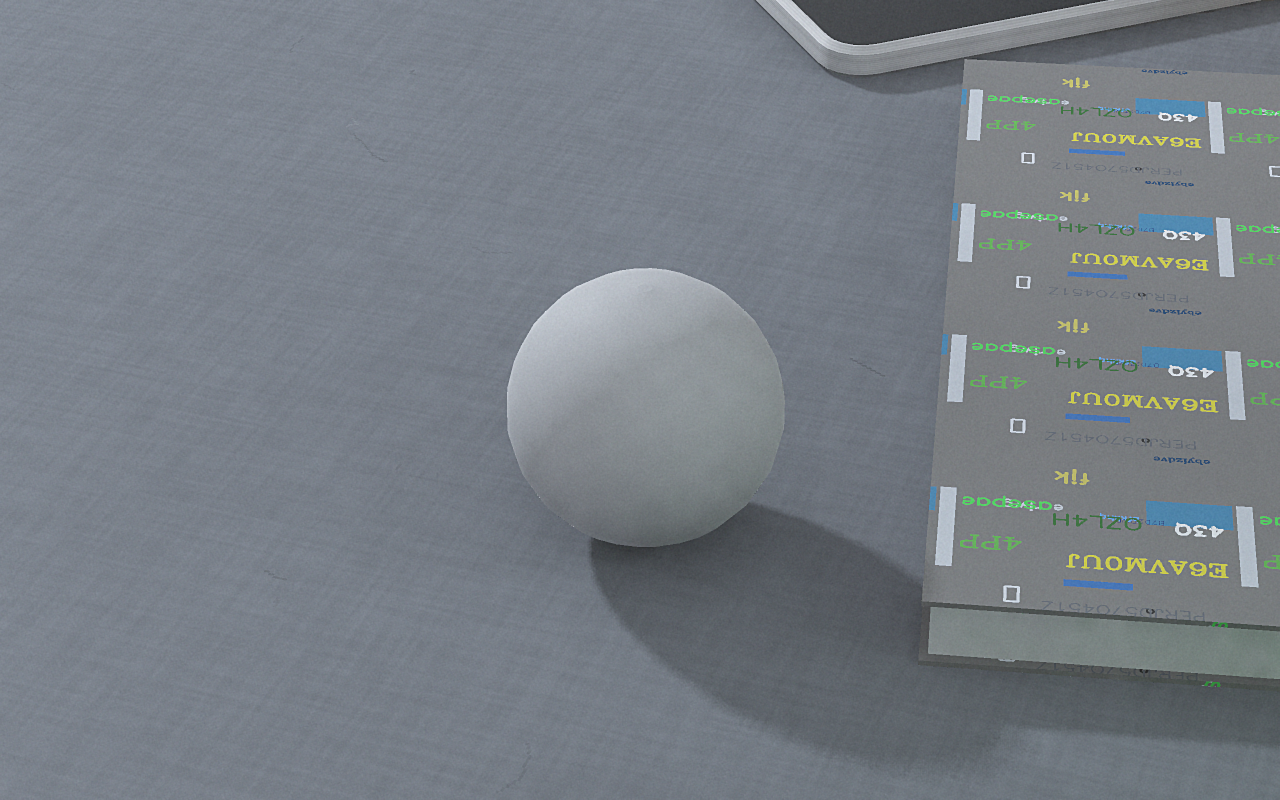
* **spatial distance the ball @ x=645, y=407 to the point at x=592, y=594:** 4 centimeters
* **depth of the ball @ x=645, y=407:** 50 centimeters
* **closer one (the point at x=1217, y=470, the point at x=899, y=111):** the point at x=1217, y=470
